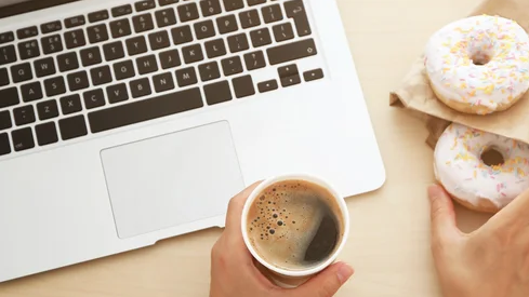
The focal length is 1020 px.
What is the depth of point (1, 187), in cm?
82.3
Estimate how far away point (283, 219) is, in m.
0.74
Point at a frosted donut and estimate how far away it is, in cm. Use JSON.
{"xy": [480, 64], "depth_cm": 82.7}
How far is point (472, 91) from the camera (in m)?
0.78
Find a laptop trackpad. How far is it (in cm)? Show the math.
Location: (172, 178)
Edges: (110, 200), (236, 157)
Size in pixels = √((236 - 110)² + (200 - 157)²) = 133 px
Physical size ≈ 10.6 cm
Depth = focal length × physical size / size in pixels = 1020 × 10.6 / 133 = 81.3 cm
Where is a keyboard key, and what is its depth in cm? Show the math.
Location: (145, 110)
Edges: (89, 122), (201, 96)
Size in pixels = √((201 - 89)² + (122 - 96)²) = 115 px
Physical size ≈ 9.3 cm
Depth = focal length × physical size / size in pixels = 1020 × 9.3 / 115 = 82.5 cm
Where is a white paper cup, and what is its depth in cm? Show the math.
Location: (282, 272)
Edges: (280, 286), (309, 175)
Size in pixels = √((309 - 280)² + (286 - 175)²) = 115 px
Physical size ≈ 8.5 cm
Depth = focal length × physical size / size in pixels = 1020 × 8.5 / 115 = 75.4 cm
